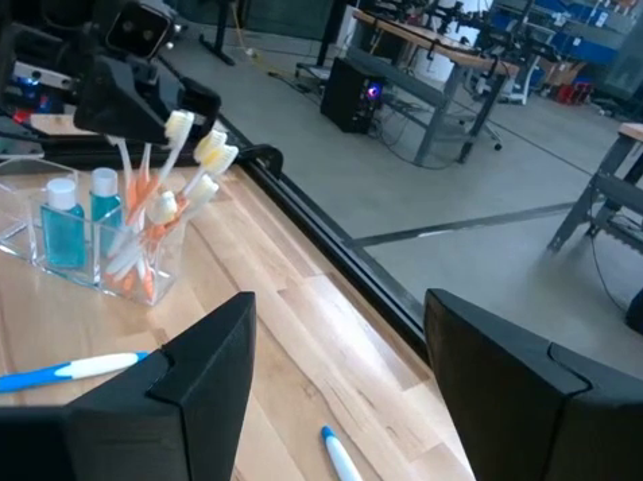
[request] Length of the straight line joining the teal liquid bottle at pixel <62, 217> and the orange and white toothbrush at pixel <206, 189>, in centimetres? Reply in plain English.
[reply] I'd say 14.1 cm.
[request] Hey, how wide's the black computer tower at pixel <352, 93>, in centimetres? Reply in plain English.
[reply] My estimate is 46.9 cm.
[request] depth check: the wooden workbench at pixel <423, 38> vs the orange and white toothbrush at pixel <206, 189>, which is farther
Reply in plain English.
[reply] the wooden workbench
